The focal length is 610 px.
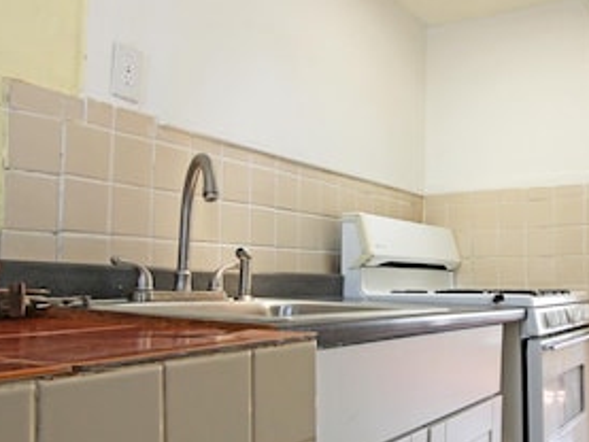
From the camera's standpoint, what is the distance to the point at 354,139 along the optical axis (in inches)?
87.8

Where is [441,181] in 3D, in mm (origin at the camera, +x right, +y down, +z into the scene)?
(659, -173, 2666)

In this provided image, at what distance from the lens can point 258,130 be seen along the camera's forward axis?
1800 millimetres

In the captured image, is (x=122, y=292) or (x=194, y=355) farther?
(x=122, y=292)

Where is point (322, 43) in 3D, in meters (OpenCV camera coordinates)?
(0.10, -0.60, 2.10)

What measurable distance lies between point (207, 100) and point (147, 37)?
0.22m

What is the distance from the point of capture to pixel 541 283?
7.77ft

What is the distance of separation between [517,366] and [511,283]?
88cm

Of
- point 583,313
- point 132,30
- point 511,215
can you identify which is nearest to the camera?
point 132,30

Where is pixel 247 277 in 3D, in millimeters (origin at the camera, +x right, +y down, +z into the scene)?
(-110, 143, 1563)

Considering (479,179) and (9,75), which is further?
(479,179)

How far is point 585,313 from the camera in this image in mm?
2072

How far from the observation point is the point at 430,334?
112 cm

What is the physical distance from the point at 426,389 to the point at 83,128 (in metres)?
0.89

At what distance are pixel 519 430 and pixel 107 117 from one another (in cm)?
130

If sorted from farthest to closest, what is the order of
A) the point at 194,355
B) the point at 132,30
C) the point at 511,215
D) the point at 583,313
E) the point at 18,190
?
the point at 511,215
the point at 583,313
the point at 132,30
the point at 18,190
the point at 194,355

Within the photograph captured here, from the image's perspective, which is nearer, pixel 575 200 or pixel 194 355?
pixel 194 355

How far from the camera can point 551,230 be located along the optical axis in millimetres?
2359

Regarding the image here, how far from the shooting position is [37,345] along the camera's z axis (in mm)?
610

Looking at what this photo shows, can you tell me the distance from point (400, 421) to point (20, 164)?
87cm

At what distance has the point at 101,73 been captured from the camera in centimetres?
140

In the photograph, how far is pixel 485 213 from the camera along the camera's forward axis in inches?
100.0

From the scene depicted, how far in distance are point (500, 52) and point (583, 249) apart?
92 centimetres
